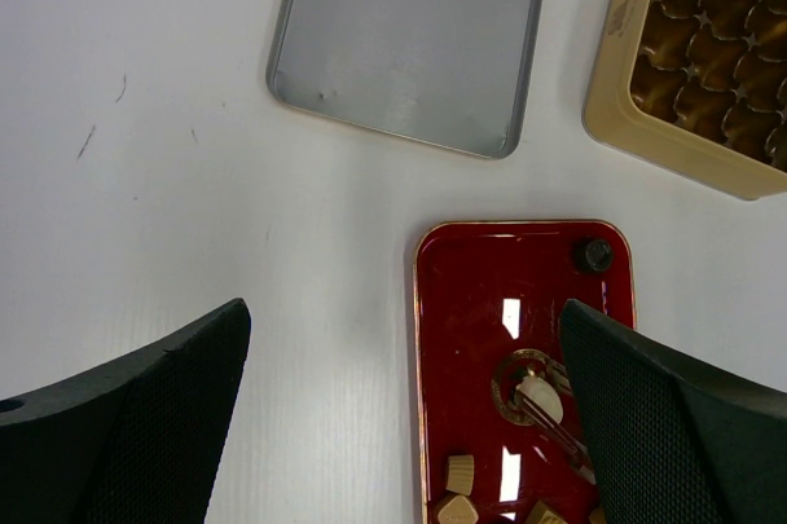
(1) If we drive the gripper forward 7 inches, do the fingertips stop short of the point where they'd be even with the red tray at pixel (493, 281)? True or false?
Solution: false
(2) In the camera image, is the red tray at pixel (493, 281) up or down from the tan cube at pixel (545, 523)?
Solution: up
(3) Looking at the picture, are the fingertips to the right or to the left of the red tray at pixel (493, 281)?
Solution: left
